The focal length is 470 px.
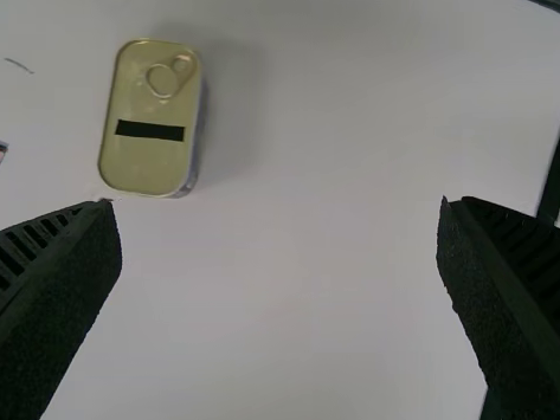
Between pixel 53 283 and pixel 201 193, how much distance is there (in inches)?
10.20

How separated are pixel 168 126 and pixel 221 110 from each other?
0.058 meters

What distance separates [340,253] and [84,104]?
0.217 meters

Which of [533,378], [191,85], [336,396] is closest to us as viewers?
[533,378]

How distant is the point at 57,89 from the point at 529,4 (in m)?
0.382

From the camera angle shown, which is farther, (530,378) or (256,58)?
(256,58)

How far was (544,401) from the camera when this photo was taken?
65 mm

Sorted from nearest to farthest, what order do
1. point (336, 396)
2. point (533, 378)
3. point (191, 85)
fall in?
point (533, 378)
point (191, 85)
point (336, 396)

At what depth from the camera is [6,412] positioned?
74 mm

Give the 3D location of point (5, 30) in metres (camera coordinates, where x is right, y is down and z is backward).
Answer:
(-0.202, -0.133, -0.347)

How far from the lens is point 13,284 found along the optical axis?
3.34 inches

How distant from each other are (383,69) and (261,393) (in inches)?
10.19

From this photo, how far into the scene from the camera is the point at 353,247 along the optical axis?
34.6 cm

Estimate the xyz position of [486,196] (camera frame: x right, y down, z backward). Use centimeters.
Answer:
(16.1, -1.0, -35.3)

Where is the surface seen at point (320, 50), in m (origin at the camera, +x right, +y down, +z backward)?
(0.032, -0.125, -0.356)

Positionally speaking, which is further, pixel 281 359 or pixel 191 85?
pixel 281 359

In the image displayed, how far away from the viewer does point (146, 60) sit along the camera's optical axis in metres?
0.309

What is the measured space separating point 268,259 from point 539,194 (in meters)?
0.220

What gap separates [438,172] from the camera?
353 millimetres

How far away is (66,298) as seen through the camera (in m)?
0.092

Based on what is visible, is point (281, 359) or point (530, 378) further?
point (281, 359)

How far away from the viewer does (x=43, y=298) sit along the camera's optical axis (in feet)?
0.274

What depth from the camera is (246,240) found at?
344 mm
